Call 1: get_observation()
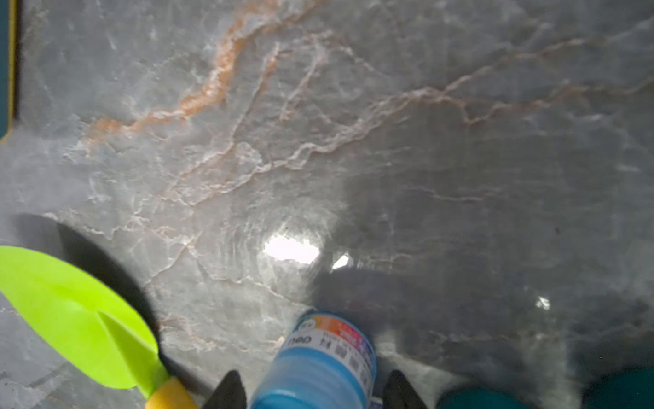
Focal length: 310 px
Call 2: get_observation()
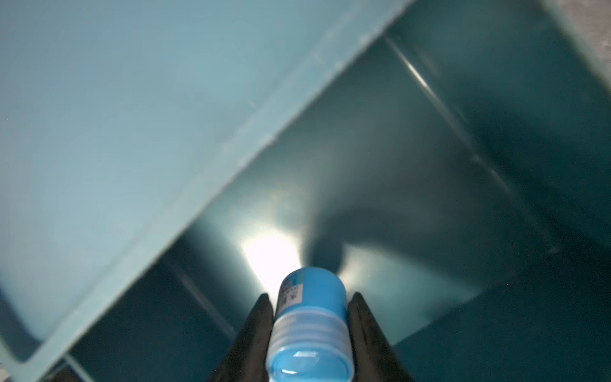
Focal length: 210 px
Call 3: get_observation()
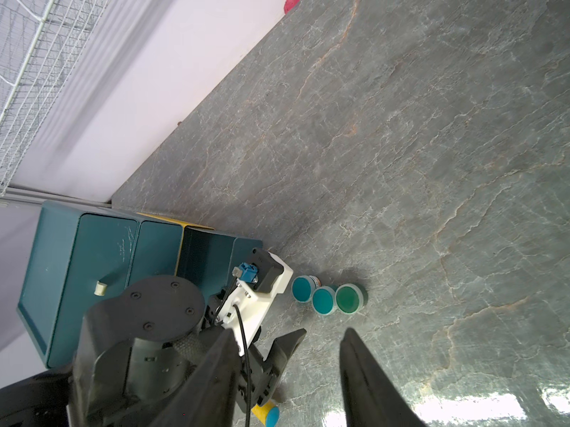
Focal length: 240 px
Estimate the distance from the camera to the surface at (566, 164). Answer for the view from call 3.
About 23.6 centimetres
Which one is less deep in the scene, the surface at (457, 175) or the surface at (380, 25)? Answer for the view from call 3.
The surface at (457, 175)
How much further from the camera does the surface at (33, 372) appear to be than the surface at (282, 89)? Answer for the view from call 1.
About 11.5 centimetres
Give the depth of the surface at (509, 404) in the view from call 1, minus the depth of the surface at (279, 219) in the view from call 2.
-3.0 centimetres
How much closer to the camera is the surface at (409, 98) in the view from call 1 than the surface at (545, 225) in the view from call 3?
15.6 centimetres
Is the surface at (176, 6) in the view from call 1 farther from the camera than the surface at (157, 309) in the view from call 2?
No
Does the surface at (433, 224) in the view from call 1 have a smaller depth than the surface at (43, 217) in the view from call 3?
Yes
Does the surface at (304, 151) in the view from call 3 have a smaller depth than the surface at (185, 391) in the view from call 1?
No
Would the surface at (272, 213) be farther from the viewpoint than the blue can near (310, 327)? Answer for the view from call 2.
Yes
